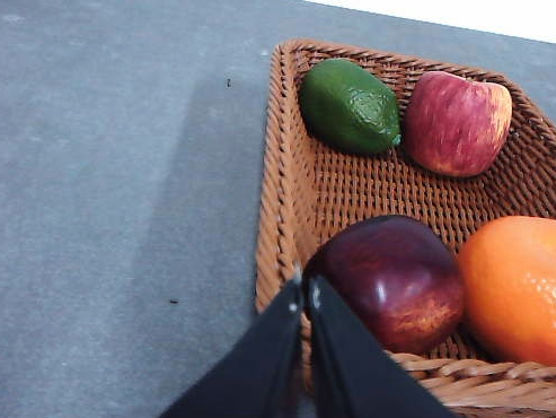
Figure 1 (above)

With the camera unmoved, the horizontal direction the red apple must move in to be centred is left.
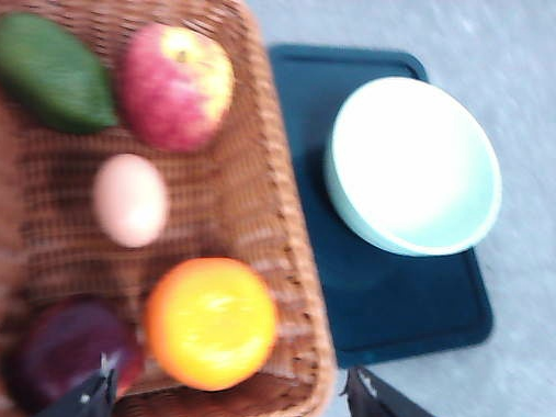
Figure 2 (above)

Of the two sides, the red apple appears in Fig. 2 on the left.
